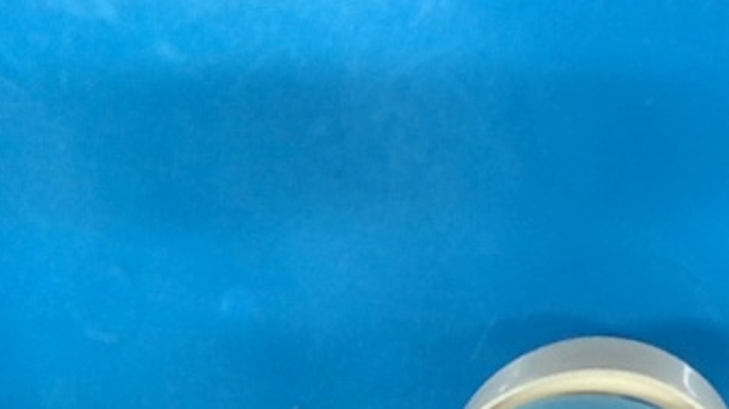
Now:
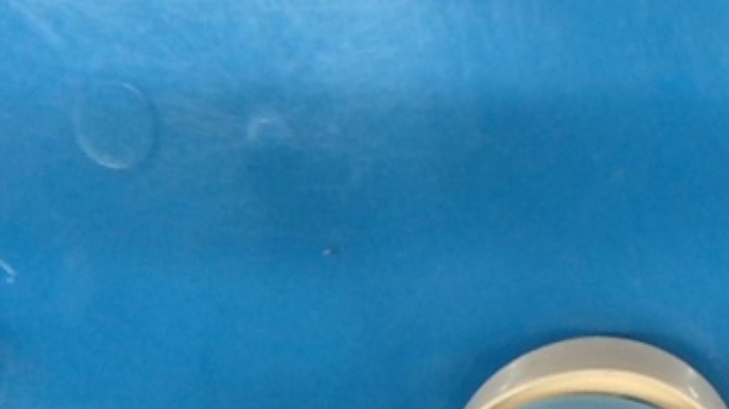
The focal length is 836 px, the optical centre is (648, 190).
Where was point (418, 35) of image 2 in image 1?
[366, 227]
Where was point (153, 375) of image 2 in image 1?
out of view
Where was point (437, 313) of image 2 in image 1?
out of view
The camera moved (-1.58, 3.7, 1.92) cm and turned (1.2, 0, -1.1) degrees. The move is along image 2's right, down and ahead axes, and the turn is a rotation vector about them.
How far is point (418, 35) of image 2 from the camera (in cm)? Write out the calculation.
Match in image 1: (366, 227)
Lens distortion: small
With the camera's turn undone = (366, 227) rotated by (-1.2, 0, 1.1) degrees = (365, 239)
Disparity in y = 239 - 35 = 204 px
Pixels from centre = 239 - 190 = 49 px
Depth = (focal length * move down - pixels from centre * move ahead) / disparity = (836 * 3.7 - 49 * 1.92) / 204 = (3093.2 - 94.08) / 204 = 2999.12 / 204 = 14.7 cm
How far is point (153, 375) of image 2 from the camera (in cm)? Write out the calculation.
Match in image 1: out of view, so can't triangulate
Estimated depth ≈ 16.1 cm
